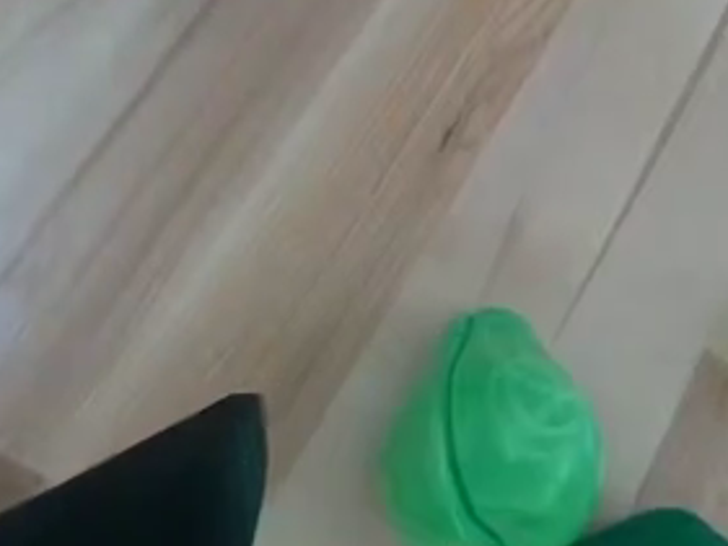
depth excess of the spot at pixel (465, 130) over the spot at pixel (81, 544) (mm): 155
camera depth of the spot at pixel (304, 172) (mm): 211
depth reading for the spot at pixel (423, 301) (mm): 215
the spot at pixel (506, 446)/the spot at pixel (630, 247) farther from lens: spot at pixel (630, 247)
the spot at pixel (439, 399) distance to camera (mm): 176
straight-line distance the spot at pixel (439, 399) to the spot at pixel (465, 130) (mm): 81
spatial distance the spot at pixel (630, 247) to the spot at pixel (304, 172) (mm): 96
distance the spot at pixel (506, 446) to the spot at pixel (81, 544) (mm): 114
